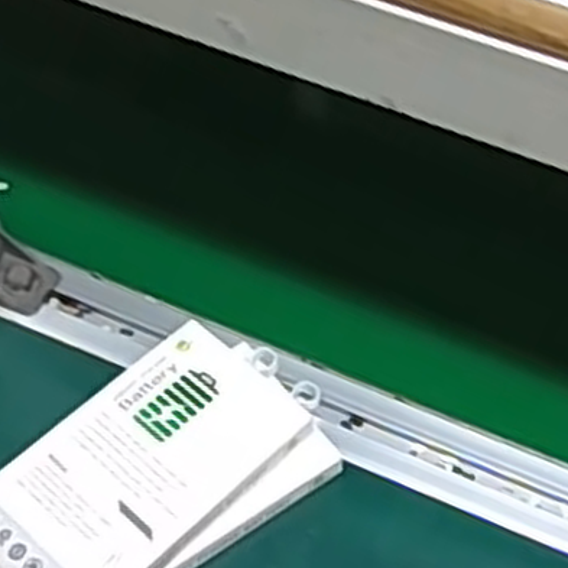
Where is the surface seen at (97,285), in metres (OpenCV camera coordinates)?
(-0.092, 0.002, 0.536)

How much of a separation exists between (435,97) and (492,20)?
3.9cm

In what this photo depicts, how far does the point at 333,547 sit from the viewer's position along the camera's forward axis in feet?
1.43

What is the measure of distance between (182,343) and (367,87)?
0.17 meters

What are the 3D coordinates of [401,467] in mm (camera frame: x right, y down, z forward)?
(52, 82, 457)

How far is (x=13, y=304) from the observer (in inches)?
20.68

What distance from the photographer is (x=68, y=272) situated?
53.8 cm

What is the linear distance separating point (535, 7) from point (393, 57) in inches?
2.21

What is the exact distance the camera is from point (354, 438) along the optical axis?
46.6 centimetres

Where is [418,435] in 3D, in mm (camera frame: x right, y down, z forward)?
(62, 70, 477)

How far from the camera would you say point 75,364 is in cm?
52.1

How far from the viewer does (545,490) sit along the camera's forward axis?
0.46 m

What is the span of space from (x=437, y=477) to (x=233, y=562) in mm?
98

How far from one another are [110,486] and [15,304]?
0.429 ft

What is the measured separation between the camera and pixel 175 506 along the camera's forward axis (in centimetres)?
42.6

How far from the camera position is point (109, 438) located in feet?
1.46

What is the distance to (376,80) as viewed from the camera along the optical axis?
34.5 cm
